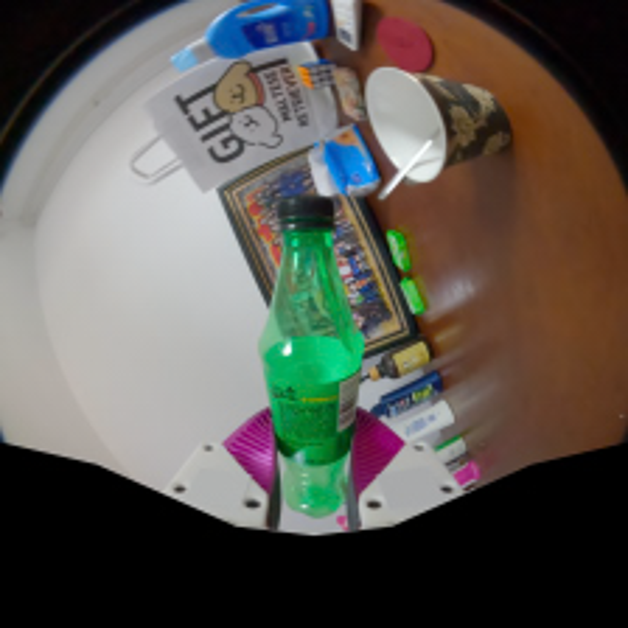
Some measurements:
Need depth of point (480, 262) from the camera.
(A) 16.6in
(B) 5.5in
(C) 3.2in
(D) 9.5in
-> (D)
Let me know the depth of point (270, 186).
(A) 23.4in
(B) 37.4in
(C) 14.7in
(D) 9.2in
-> (A)
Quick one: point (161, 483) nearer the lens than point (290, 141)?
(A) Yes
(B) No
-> (B)
